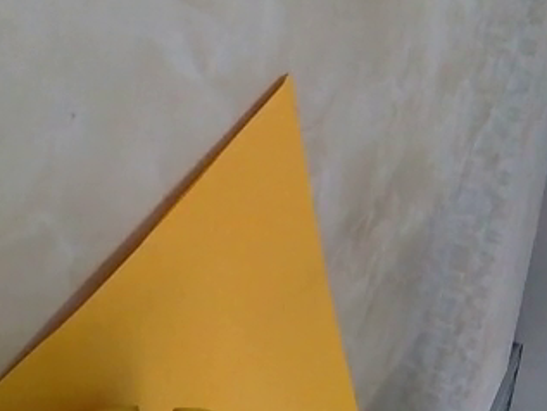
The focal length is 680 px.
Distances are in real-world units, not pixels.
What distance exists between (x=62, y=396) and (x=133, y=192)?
2.8 centimetres

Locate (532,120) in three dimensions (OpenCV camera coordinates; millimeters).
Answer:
(151, -51, 434)

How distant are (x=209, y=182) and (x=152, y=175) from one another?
16 mm

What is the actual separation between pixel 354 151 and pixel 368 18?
31 mm

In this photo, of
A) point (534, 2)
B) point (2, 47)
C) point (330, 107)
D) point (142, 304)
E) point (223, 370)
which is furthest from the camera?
point (534, 2)

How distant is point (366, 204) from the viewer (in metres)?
0.184

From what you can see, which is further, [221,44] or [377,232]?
[377,232]

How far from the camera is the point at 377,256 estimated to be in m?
0.203

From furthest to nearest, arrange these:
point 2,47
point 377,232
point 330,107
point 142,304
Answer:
point 377,232, point 330,107, point 142,304, point 2,47

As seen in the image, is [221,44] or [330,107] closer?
[221,44]

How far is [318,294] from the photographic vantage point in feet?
0.529

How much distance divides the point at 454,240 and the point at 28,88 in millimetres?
250

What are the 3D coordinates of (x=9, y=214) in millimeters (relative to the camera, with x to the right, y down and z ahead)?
(-29, 1, 71)

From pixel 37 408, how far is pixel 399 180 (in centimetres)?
14.5

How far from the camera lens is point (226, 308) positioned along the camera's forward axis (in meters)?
0.122

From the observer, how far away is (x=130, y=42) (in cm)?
8.4

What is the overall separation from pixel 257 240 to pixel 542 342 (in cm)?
62.9

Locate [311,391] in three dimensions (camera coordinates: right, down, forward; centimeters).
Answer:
(0.9, 4.5, 17.1)

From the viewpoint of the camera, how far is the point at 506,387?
0.668m

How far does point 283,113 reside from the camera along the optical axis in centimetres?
12.7

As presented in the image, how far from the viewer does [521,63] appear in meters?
0.351

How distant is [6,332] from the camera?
7.5 cm
